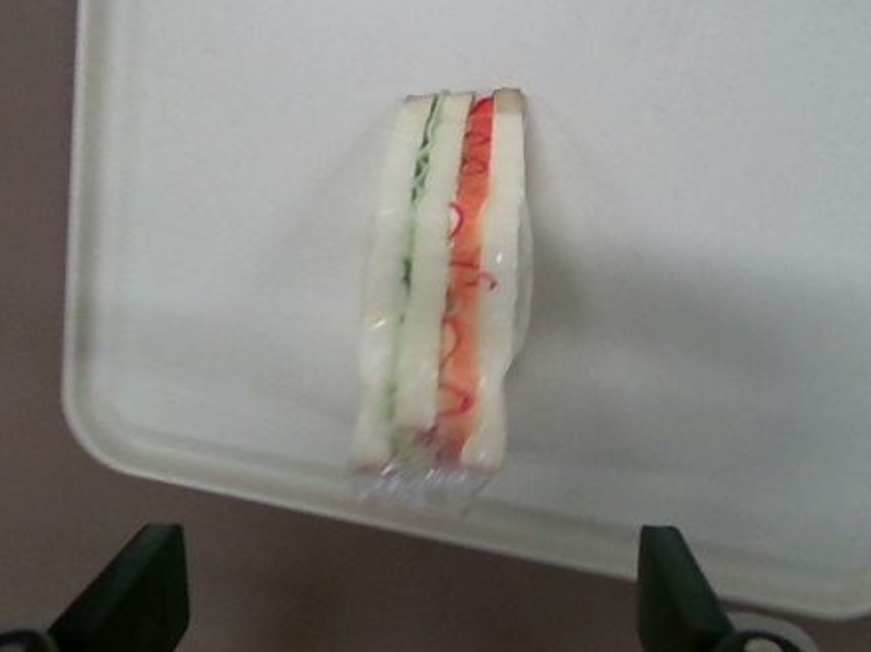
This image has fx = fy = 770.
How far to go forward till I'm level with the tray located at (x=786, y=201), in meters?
0.150 meters ahead.

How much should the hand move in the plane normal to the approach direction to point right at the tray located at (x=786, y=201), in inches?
It's 5.3 inches right and 2.5 inches up.

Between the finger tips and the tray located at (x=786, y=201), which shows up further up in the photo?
In the photo, the tray located at (x=786, y=201) appears further up.

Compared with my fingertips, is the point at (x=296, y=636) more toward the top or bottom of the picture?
The point at (x=296, y=636) is nearer the bottom of the picture than the fingertips.

